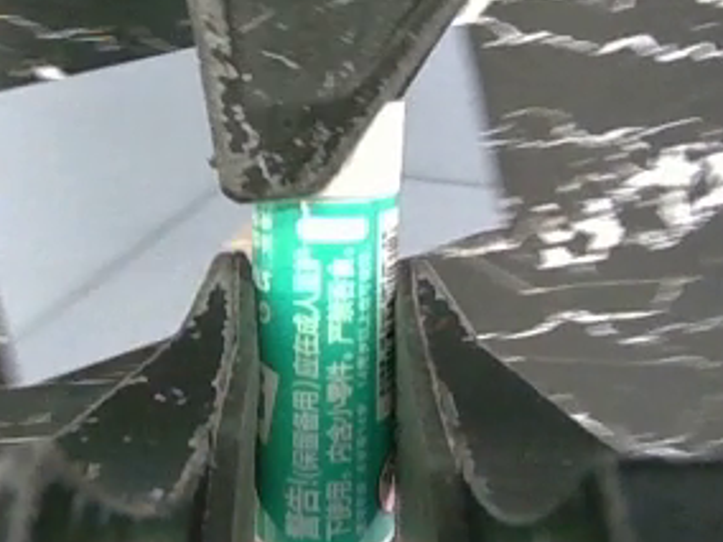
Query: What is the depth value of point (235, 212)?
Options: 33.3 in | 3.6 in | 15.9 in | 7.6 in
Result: 15.9 in
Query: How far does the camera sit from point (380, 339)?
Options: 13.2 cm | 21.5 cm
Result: 13.2 cm
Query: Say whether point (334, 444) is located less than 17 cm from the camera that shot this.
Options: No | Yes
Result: Yes
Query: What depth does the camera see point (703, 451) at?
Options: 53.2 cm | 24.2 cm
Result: 53.2 cm
